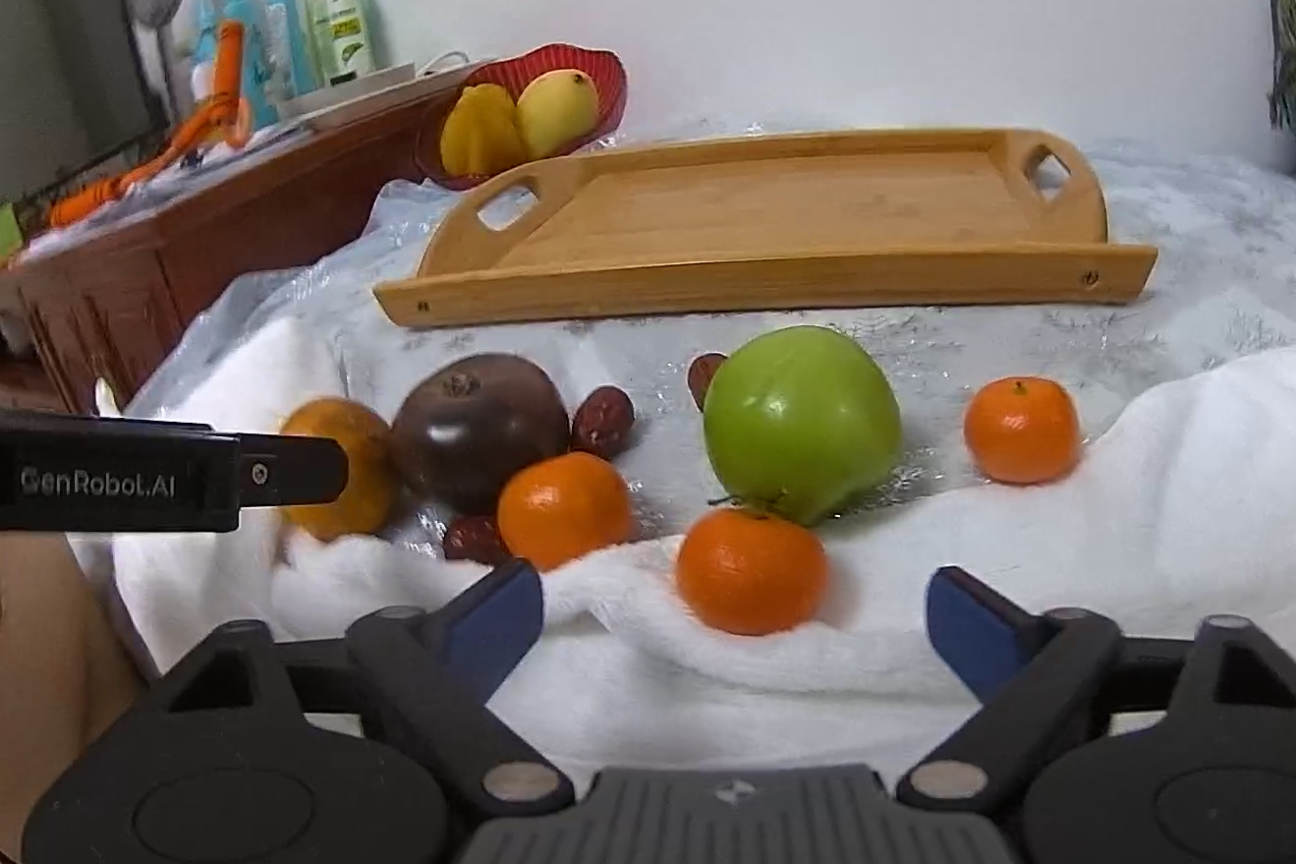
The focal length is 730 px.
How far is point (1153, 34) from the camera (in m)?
0.618
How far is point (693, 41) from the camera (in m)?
0.772
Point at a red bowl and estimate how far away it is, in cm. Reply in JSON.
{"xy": [612, 107], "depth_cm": 62.5}
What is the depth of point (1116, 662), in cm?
7.9
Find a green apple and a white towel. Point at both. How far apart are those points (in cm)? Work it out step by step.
Green apple: at (798, 409), depth ~ 18.9 cm
White towel: at (1273, 489), depth ~ 18.4 cm
Gap across the image ~ 15.4 cm
Depth gap = 18.9 - 18.4 = 0.5 cm
Straight-line distance = sqrt(gap across the image**2 + depth gap**2) = sqrt(15.4**2 + 0.5**2) = 15.4 cm
